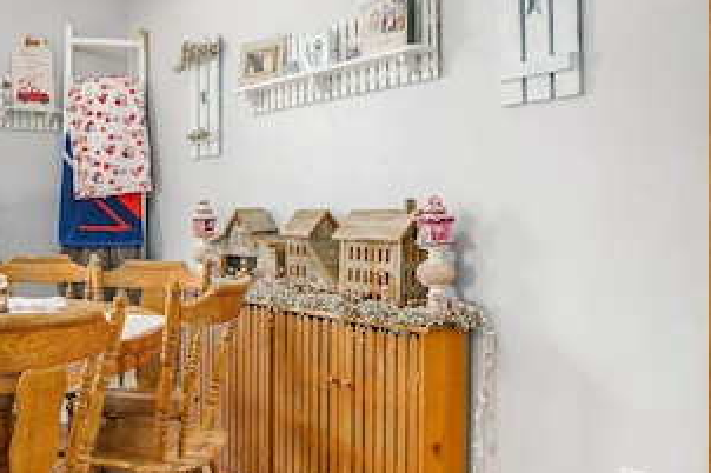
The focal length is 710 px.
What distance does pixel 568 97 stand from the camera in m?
2.45

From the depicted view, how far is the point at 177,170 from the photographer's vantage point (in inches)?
162

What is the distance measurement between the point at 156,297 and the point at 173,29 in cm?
186

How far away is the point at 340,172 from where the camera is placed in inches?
125

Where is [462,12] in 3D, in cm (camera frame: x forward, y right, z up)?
(272, 37, 82)

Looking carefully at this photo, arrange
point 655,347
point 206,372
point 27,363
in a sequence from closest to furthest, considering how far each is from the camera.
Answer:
point 27,363 → point 655,347 → point 206,372

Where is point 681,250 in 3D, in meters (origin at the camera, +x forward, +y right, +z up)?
(2.22, 0.89, -0.04)

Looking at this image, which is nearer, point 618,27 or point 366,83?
point 618,27

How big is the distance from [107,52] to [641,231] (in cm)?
336

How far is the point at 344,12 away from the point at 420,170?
0.81 metres

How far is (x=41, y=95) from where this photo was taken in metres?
4.00

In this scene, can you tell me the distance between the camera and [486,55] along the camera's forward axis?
2665 millimetres

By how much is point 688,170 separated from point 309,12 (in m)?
1.77

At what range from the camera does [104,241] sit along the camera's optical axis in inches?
163

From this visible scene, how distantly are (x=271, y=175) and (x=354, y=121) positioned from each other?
59cm

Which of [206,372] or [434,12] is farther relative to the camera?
[206,372]

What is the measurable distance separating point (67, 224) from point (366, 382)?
234 centimetres

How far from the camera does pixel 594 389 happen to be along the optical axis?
2.40 m

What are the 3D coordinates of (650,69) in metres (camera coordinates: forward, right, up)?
(2.27, 0.83, 0.49)

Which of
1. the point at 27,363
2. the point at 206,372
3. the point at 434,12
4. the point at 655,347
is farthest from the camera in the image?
the point at 206,372

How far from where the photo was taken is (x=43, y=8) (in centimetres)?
405

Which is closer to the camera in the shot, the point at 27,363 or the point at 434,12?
the point at 27,363

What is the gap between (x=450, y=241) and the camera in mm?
2614
